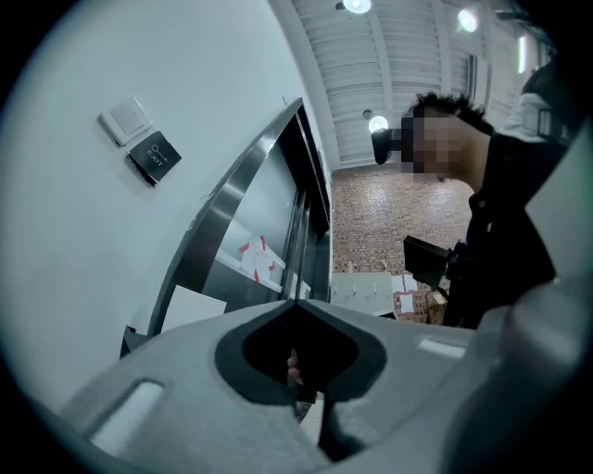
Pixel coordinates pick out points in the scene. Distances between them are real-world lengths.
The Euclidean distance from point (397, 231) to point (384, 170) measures 2.33 metres.
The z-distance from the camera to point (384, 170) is 3.71 metres.
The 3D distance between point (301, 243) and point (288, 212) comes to 0.38 metres.
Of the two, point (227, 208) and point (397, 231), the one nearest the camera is point (227, 208).
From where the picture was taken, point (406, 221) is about 2.61 metres away.
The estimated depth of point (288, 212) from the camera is 1.35 metres.
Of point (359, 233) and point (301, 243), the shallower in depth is point (301, 243).
